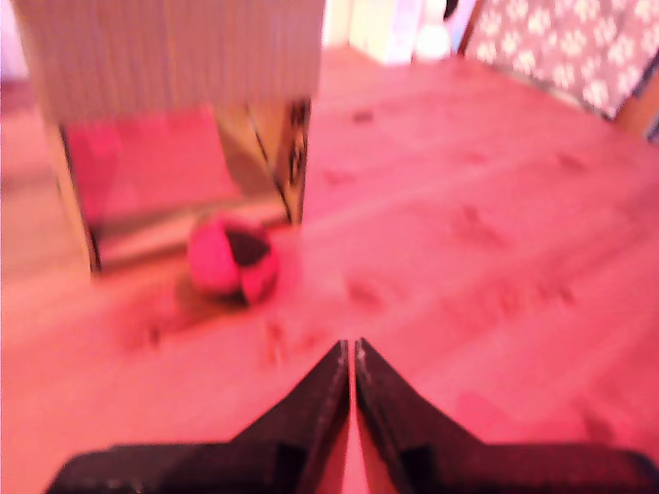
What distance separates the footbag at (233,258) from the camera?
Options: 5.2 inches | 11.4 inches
11.4 inches

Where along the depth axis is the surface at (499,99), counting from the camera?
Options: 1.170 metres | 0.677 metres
0.677 metres

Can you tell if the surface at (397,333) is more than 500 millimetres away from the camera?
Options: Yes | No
No

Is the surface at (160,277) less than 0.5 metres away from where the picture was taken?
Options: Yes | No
Yes

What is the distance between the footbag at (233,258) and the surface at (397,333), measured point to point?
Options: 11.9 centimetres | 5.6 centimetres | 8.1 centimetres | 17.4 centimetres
11.9 centimetres

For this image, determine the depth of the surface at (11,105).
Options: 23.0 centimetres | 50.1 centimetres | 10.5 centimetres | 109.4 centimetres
50.1 centimetres

